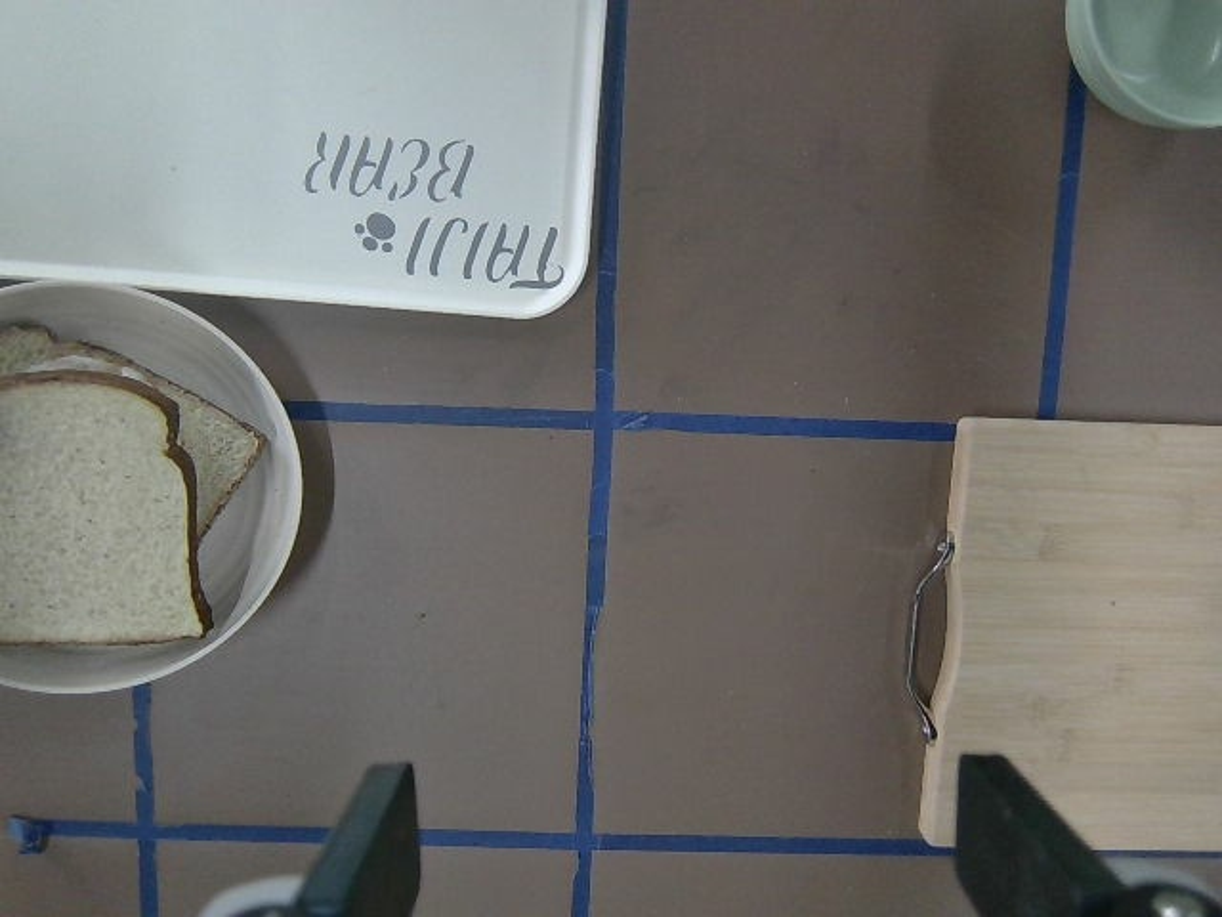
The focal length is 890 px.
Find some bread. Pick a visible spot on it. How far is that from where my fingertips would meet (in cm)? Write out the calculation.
Where the fingertips would meet: pixel (680, 778), depth ≈ 16.0 cm
Bread: pixel (100, 543), depth ≈ 45.1 cm
Ahead = object depth − fingertip depth = 45.1 − 16.0 = 29.1 cm
Right of the fingertips ≈ -27.3 cm
Down from the fingertips ≈ -1.4 cm
Distance = √(ahead² + right² + down²) = √(29.1² + (-27.3)² + (-1.4)²) = 39.9 cm
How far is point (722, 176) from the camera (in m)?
0.46
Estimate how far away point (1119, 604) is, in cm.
47.4
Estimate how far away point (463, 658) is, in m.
0.49
